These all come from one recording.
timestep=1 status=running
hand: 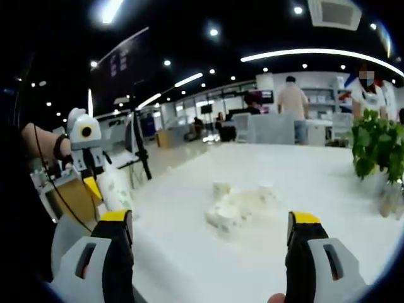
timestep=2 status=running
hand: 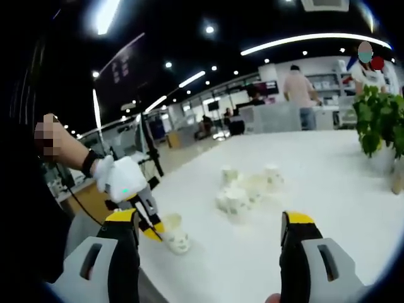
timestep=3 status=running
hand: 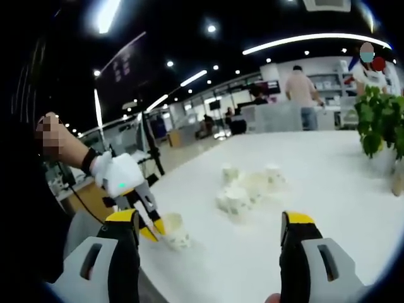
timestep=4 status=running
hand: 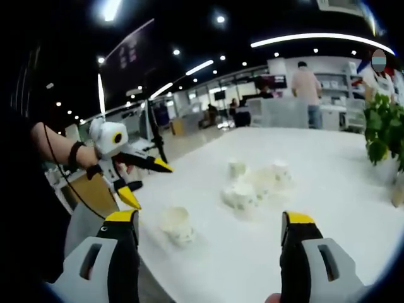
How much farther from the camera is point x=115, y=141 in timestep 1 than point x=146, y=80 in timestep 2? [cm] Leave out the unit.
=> 418.1
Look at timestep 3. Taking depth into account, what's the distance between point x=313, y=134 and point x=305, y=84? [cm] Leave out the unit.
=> 167.2
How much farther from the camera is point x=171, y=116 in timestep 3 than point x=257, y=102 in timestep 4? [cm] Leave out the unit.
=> 335.3
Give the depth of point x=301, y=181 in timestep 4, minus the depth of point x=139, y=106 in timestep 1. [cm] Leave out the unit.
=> -475.4
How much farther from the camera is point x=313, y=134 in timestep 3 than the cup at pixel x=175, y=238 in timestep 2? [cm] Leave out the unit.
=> 51.3
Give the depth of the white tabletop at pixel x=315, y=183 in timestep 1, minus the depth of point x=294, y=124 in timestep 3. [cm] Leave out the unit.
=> -52.6
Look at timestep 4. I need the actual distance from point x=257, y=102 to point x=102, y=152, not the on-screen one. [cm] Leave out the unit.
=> 223.7
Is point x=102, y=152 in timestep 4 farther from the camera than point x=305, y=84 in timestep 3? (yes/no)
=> No
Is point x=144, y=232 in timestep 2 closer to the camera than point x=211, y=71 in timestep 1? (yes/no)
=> Yes
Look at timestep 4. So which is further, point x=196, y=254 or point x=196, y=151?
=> point x=196, y=151
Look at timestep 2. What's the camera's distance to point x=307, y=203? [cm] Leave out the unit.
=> 27.3
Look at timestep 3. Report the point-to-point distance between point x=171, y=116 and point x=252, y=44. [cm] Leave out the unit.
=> 416.1
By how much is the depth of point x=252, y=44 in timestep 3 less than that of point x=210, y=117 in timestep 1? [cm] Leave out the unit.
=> 260.4
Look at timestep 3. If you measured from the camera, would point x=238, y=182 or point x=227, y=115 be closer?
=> point x=238, y=182
